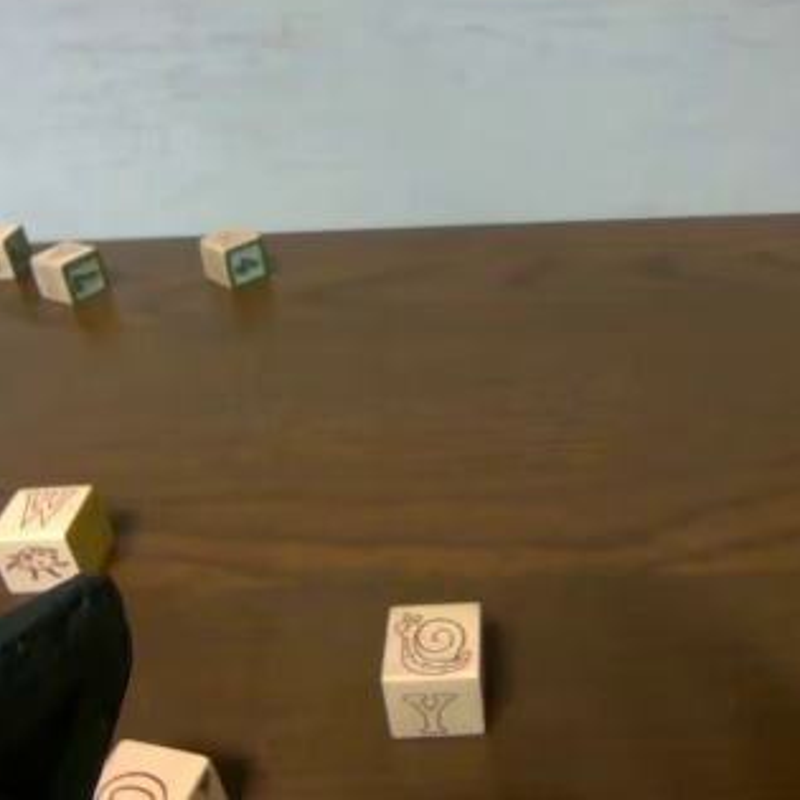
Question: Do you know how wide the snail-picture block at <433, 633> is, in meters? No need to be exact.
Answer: It's about 0.03 meters across.

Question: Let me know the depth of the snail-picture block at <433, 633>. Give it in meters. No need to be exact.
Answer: 0.26 meters, roughly.

